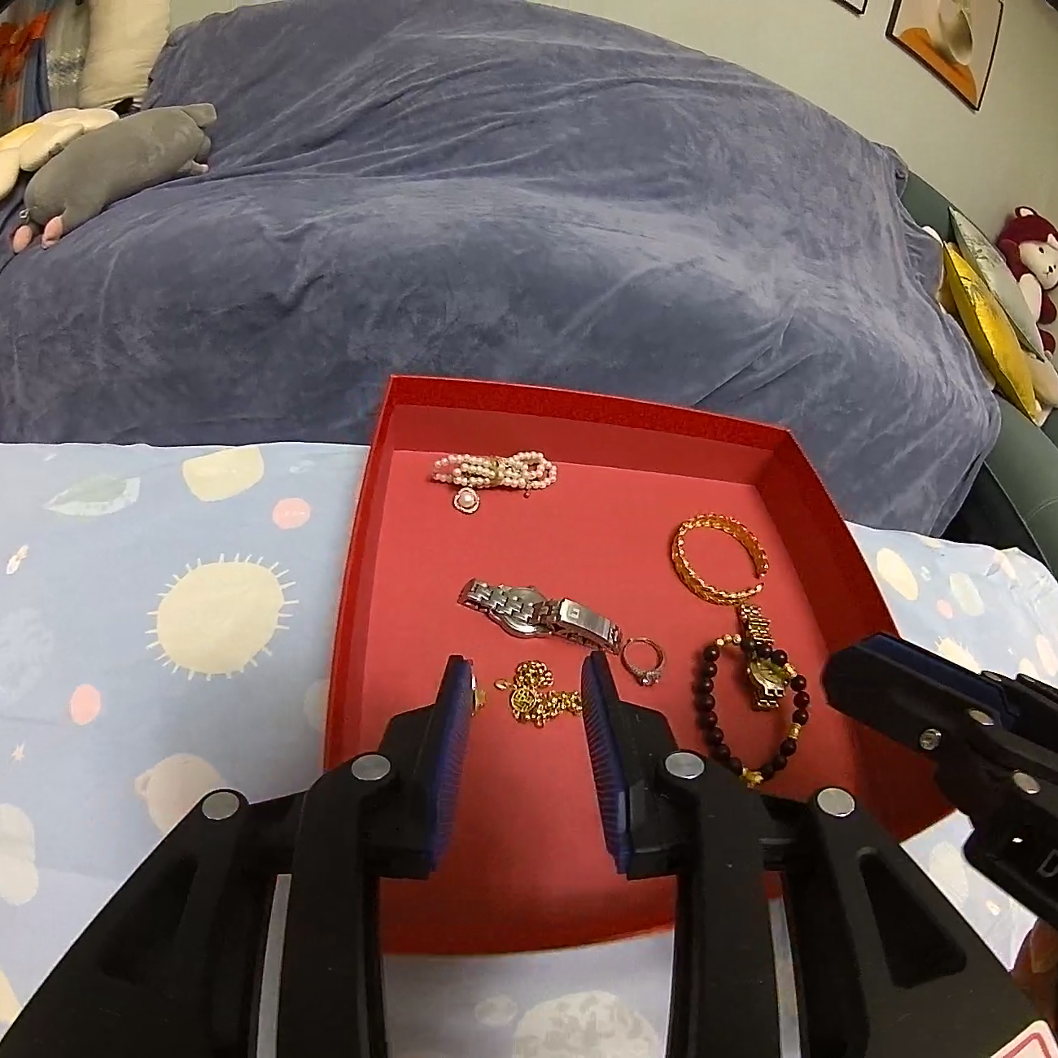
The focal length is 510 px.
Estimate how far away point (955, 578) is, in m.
0.323
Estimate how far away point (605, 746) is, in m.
0.088
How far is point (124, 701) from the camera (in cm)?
15.2
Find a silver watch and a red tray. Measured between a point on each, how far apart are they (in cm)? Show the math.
Silver watch: at (523, 611), depth ~ 21.6 cm
Red tray: at (523, 880), depth ~ 15.1 cm
Gap in the image plane ~ 9.0 cm
Depth gap = 21.6 - 15.1 = 6.5 cm
Total distance = sqrt(gap in the image plane**2 + depth gap**2) = sqrt(9.0**2 + 6.5**2) = 11.1 cm
